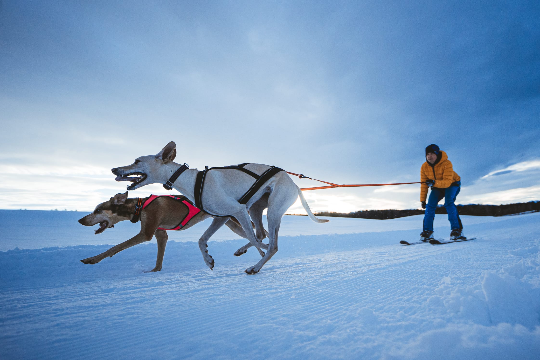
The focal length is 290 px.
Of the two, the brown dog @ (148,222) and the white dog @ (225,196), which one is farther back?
the brown dog

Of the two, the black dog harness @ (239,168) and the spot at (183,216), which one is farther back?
the spot at (183,216)

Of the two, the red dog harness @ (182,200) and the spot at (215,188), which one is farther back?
the red dog harness @ (182,200)

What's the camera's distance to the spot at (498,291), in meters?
about 0.877 m

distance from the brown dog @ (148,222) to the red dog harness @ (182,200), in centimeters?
about 27.3 cm

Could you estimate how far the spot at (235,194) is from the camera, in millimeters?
about 1695 mm

